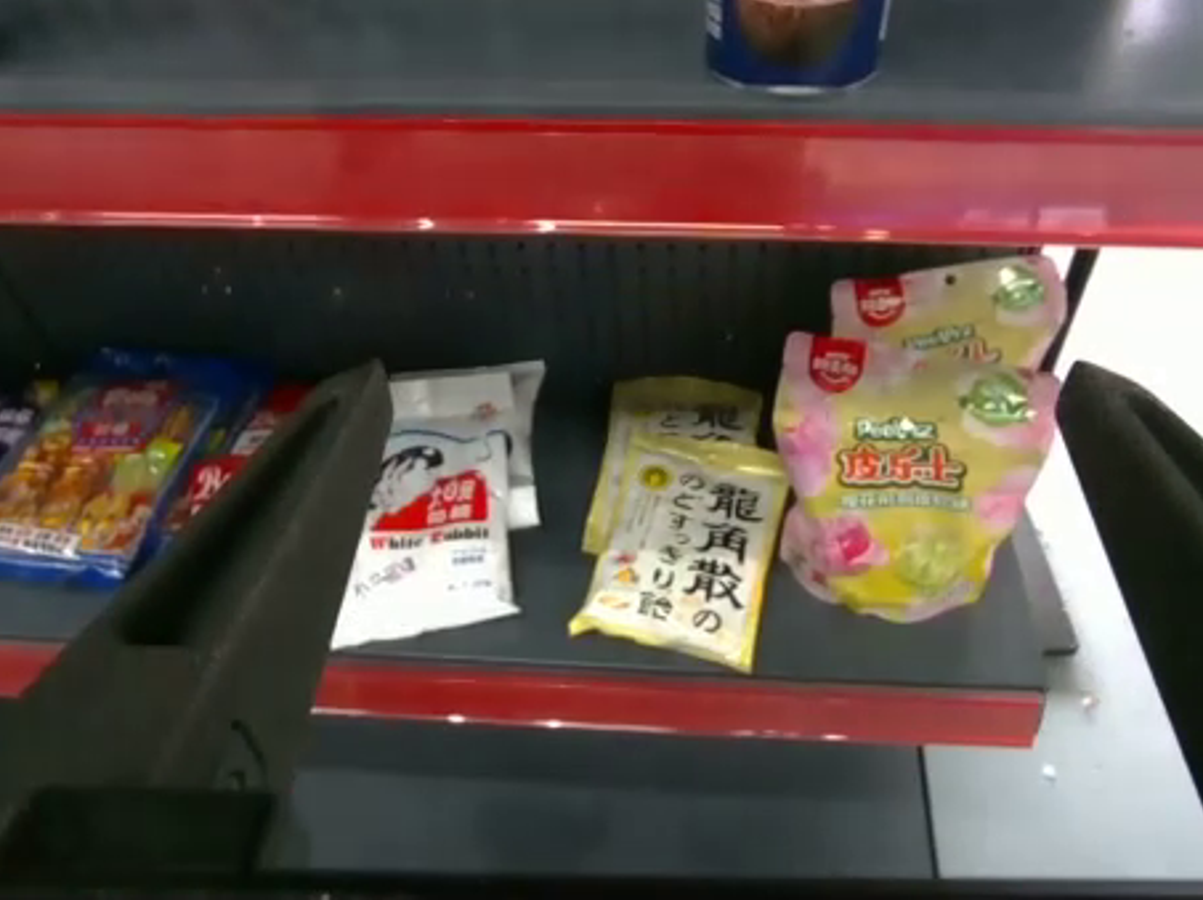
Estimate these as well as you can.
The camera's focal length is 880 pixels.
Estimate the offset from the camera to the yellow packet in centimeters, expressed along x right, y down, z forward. (2.3, 9.7, 65.9)
